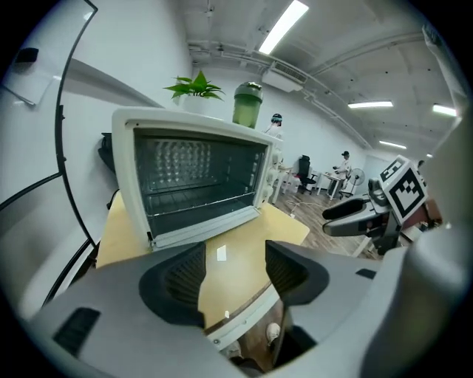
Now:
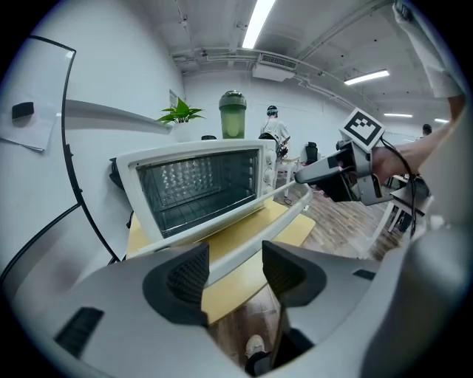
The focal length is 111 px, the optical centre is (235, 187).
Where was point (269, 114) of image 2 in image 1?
[273, 121]
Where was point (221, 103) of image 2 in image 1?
[238, 91]
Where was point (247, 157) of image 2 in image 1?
[254, 152]
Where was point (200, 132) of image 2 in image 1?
hidden
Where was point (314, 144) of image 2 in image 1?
[308, 158]
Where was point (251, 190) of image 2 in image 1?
[251, 188]
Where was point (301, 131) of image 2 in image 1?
[298, 142]
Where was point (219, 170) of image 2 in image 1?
[218, 162]
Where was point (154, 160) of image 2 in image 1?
[157, 125]
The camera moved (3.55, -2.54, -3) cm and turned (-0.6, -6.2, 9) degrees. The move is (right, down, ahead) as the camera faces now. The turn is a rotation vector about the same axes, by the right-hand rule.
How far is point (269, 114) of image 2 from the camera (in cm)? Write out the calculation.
Match in image 1: (273, 121)
Lens distortion: too large to triangulate
Estimated depth ~ 167.3 cm
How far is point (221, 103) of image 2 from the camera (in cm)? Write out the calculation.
Match in image 1: (238, 91)
Lens distortion: too large to triangulate
Estimated depth ~ 29.0 cm
